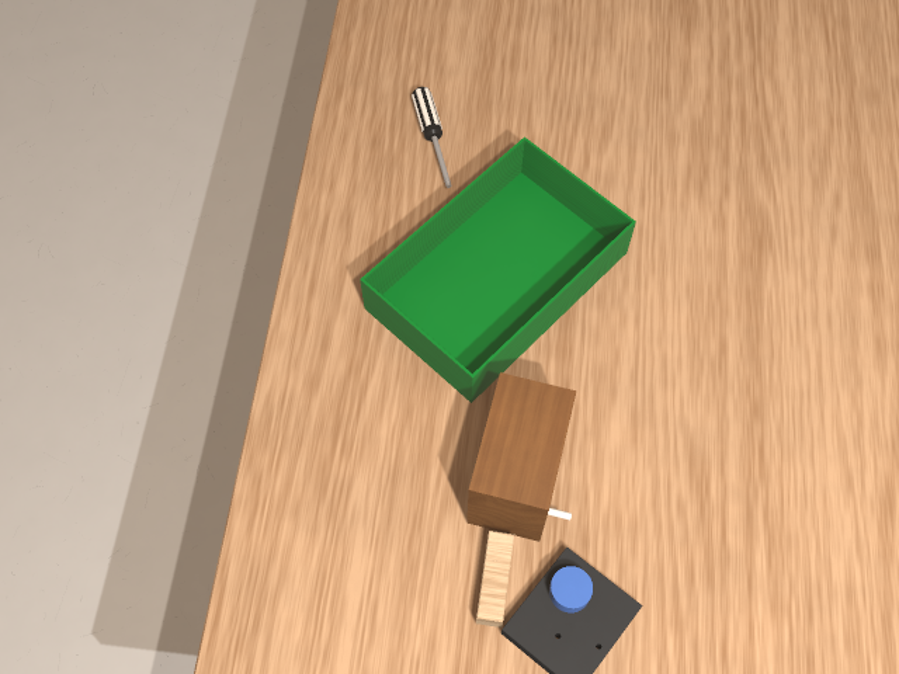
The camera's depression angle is 64°.
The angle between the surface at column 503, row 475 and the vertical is 90°.
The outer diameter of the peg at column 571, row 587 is 3.4 cm.
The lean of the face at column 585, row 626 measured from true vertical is 90°.
